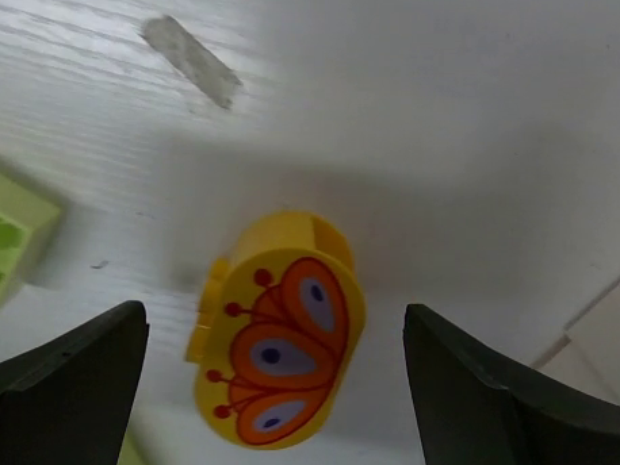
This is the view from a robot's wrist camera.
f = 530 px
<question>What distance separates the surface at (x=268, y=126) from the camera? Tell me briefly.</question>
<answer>Looks like 150 mm.</answer>
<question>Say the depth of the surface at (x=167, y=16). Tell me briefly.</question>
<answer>It's about 140 mm away.</answer>
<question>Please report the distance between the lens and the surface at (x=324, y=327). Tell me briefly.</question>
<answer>Its depth is about 136 mm.</answer>
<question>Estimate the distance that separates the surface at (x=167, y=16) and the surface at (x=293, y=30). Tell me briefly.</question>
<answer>About 33 mm apart.</answer>
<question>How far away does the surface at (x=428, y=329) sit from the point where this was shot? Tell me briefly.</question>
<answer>About 123 mm from the camera.</answer>
